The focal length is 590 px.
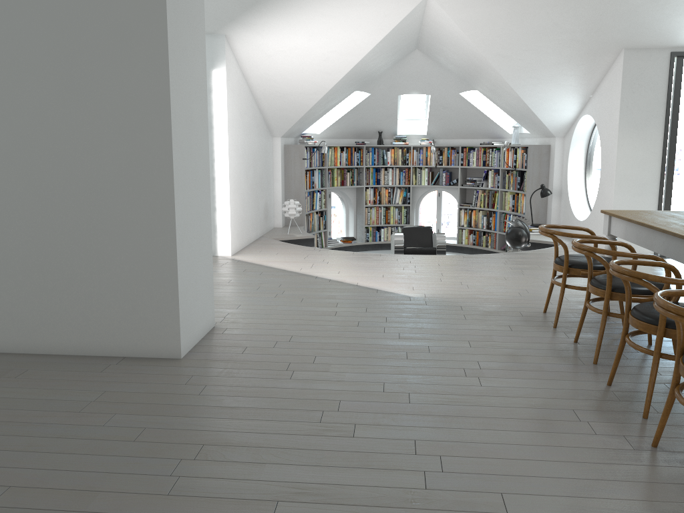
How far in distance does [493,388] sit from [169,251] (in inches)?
81.6

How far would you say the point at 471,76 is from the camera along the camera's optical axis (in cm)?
876

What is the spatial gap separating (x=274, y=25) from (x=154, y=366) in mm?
4420

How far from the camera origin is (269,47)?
7.09 metres

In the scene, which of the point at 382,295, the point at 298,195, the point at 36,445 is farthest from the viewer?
the point at 298,195

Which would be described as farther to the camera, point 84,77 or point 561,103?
point 561,103

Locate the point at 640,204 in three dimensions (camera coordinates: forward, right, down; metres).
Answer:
(7.08, 3.57, -0.41)

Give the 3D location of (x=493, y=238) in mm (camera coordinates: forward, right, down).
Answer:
(10851, 2785, 1)

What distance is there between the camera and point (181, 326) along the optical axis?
3.74 metres

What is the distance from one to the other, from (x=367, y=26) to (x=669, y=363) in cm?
465

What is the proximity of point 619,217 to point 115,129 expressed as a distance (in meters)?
3.71

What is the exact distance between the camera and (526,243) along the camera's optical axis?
26.6 ft

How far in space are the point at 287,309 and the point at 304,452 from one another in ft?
7.63

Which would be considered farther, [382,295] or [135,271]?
[382,295]

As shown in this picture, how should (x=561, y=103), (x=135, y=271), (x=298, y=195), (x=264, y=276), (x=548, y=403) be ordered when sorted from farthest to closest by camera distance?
(x=298, y=195) → (x=561, y=103) → (x=264, y=276) → (x=135, y=271) → (x=548, y=403)

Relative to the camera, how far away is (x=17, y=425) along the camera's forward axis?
284 cm

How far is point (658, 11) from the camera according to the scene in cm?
616

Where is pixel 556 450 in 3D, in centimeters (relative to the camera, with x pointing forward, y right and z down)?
(262, 95, 94)

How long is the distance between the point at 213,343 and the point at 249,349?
284 millimetres

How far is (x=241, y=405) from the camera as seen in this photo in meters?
3.07

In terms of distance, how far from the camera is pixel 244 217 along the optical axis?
310 inches

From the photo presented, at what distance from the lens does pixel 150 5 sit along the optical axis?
343cm

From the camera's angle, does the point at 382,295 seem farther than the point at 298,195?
No
